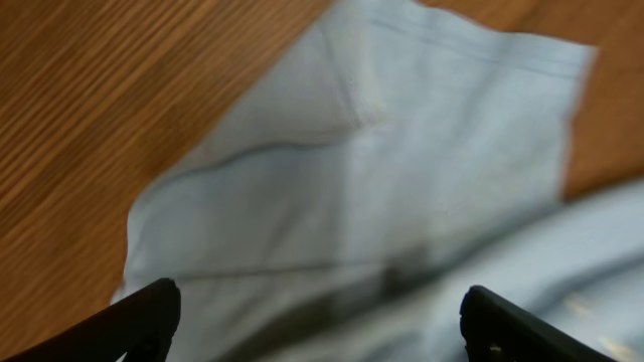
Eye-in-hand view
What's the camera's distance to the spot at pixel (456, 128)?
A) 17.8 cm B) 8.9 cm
A
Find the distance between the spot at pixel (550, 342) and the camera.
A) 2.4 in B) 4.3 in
A
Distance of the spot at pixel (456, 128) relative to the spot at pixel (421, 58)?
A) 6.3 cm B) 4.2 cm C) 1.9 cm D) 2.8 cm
B
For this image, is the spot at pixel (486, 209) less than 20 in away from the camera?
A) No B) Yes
B
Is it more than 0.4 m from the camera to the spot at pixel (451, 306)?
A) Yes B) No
B
